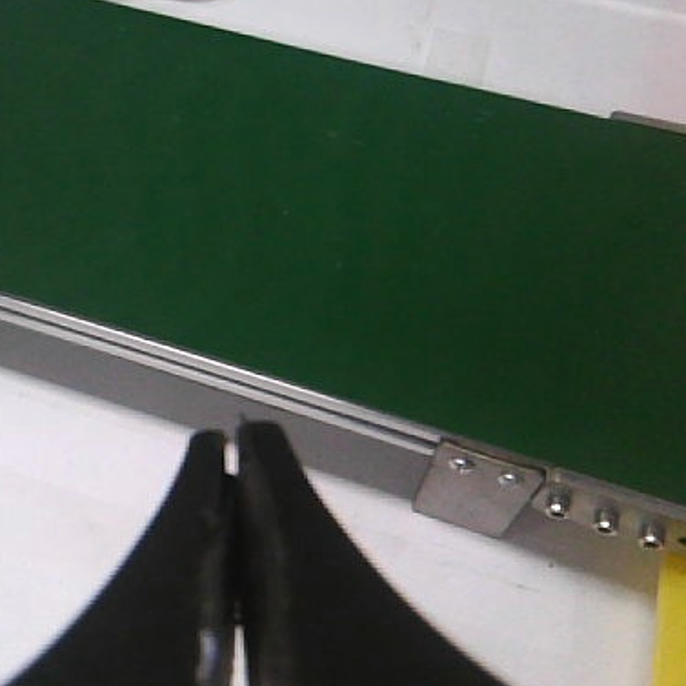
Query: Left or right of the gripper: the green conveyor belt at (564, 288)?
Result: Right
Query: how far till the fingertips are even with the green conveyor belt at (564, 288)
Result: 19cm
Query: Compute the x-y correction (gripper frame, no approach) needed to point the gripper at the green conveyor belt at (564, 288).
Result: Right 11cm, then down 5cm
